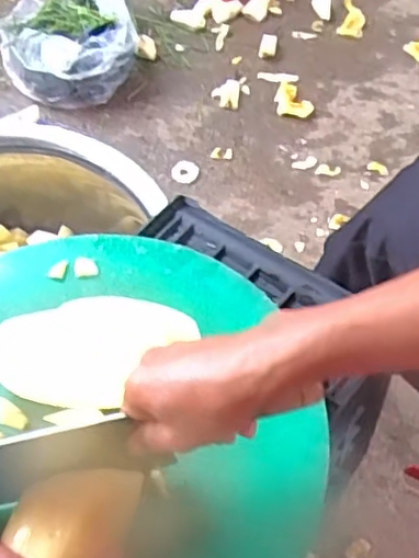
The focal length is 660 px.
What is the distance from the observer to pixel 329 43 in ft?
4.619

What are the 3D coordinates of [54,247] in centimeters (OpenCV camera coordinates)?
(-15.1, -3.1, 64.8)

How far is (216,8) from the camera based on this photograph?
1.480 m

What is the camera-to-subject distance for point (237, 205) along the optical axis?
3.823 ft

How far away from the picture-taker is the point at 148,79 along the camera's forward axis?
136.0 centimetres

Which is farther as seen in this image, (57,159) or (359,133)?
(359,133)

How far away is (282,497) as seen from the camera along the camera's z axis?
502 mm

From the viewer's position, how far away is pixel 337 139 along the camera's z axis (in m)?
1.232

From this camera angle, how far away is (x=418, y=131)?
1.240 m

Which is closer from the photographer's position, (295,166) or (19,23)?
(295,166)

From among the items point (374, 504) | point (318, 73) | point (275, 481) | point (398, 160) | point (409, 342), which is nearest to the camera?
point (409, 342)

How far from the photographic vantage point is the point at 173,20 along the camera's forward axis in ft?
4.873

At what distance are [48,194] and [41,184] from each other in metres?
0.017

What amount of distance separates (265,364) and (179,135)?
3.220 ft

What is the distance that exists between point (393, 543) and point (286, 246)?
49.2cm

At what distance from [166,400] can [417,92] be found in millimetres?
1094

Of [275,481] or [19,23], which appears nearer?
[275,481]

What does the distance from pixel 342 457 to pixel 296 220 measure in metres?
0.452

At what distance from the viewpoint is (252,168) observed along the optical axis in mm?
1210

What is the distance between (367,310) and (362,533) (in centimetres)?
56.6

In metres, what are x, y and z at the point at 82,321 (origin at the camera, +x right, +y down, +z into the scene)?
(-0.107, 0.036, 0.556)

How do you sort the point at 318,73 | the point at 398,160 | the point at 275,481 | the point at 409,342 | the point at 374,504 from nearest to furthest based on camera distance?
1. the point at 409,342
2. the point at 275,481
3. the point at 374,504
4. the point at 398,160
5. the point at 318,73

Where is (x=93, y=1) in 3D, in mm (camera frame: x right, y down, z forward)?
(-239, -574, 1397)
